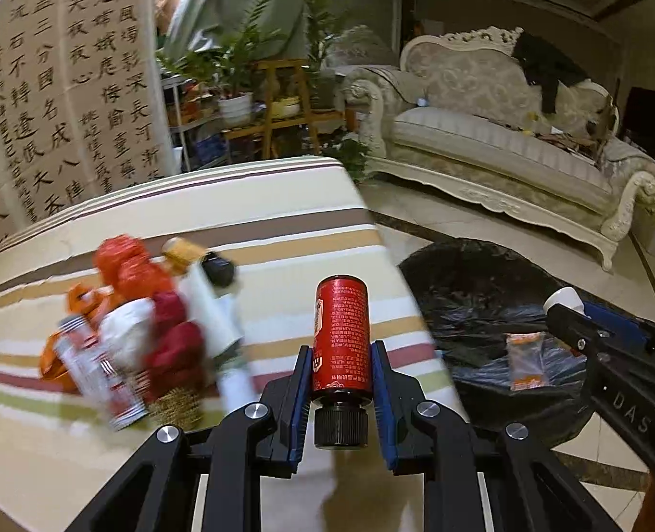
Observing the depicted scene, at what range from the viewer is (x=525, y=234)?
1.348 m

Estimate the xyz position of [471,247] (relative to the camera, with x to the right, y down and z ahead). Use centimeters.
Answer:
(19.1, -2.6, 36.0)

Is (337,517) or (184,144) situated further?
(184,144)

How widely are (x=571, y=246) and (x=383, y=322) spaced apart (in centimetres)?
175.5

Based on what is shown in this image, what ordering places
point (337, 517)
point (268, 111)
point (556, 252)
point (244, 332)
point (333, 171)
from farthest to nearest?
1. point (556, 252)
2. point (268, 111)
3. point (333, 171)
4. point (244, 332)
5. point (337, 517)

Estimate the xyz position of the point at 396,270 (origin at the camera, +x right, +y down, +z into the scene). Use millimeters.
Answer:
(52, 3, 219)

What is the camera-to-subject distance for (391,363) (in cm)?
15.7

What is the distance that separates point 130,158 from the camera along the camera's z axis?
2.749ft

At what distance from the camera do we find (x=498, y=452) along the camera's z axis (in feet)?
0.189

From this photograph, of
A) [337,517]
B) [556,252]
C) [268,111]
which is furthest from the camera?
[556,252]

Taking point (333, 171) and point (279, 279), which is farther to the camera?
point (333, 171)

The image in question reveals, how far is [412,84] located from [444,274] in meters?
1.745

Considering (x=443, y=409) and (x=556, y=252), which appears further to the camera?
(x=556, y=252)

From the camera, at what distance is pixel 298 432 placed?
0.075 m

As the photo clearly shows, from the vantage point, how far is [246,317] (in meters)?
0.188

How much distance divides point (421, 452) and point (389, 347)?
0.104 metres

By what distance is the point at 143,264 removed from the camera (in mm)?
188

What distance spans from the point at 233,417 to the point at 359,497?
79 mm

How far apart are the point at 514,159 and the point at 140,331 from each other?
5.080ft

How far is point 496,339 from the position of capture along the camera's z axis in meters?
0.304

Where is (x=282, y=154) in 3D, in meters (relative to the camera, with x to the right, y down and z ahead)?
(-0.228, -0.555, 1.380)

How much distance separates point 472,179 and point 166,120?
1.464 metres

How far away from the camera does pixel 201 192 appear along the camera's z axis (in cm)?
34.2
